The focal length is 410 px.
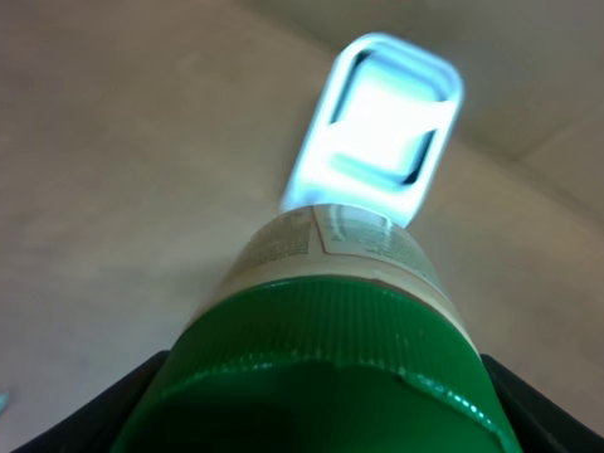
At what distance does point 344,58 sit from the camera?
27.1 cm

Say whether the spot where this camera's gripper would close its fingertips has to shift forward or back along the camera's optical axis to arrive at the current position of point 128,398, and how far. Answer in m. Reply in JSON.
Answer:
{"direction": "back", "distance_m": 0.023}

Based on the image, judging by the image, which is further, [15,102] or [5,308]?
[15,102]

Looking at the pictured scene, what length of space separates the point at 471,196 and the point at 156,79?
0.942 ft

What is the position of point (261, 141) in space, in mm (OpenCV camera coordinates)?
(-33, -70, 340)

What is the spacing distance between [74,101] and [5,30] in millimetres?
80

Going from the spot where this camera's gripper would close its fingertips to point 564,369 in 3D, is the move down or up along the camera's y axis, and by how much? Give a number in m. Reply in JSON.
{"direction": "down", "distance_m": 0.087}

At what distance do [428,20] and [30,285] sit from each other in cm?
34.0

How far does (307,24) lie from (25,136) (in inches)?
9.63

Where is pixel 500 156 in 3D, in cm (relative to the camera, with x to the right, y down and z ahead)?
(18.7, -6.6, 37.2)

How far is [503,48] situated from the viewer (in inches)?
11.13

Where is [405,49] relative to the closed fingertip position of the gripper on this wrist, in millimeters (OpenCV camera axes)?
(66, -155, 179)

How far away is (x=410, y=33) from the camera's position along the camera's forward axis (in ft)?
1.03

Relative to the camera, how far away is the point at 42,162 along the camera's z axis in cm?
31.1

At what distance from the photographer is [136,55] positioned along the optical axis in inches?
13.53

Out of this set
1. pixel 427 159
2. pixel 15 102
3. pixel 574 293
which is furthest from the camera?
pixel 574 293

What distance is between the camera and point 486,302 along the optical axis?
33.4 centimetres

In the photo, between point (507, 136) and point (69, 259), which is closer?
point (69, 259)

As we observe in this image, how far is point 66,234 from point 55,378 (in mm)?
97

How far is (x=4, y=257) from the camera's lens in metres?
0.29

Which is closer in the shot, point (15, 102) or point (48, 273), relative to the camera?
point (48, 273)

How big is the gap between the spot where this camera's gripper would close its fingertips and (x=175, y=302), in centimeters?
22.7

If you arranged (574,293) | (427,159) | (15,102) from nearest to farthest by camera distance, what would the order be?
(427,159), (15,102), (574,293)

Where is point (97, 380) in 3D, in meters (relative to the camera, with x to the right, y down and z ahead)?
(-0.136, 0.103, 0.280)

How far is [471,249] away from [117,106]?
31.4cm

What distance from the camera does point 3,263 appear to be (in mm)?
290

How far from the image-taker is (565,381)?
32.7 cm
